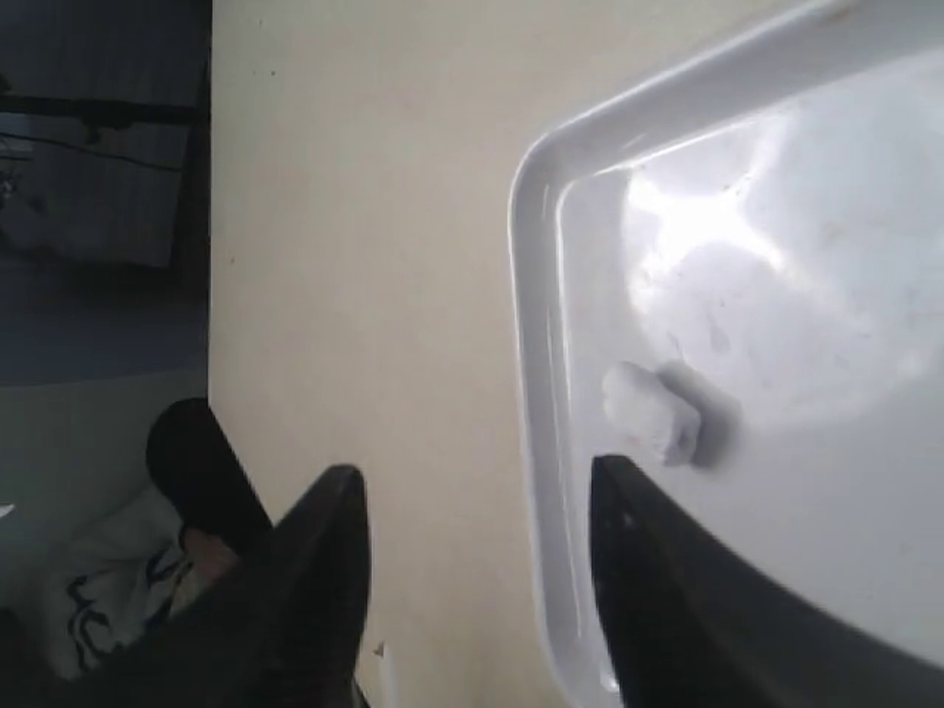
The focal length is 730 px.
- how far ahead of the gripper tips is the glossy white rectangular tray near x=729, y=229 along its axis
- 74 millimetres
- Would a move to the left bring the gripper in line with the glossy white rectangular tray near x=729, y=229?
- Nope
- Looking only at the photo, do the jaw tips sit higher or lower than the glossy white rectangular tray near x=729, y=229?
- Lower
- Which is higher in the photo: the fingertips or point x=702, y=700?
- The fingertips
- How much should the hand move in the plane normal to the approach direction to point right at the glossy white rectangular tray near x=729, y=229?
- Right 63 millimetres, up 33 millimetres
